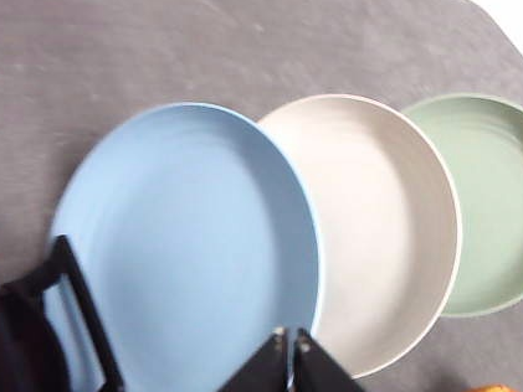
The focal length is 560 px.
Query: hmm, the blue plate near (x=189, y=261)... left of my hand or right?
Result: left
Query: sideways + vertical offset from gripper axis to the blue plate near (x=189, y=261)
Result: left: 0.063 m, then down: 0.067 m
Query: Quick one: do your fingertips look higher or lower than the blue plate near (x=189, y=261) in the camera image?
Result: lower
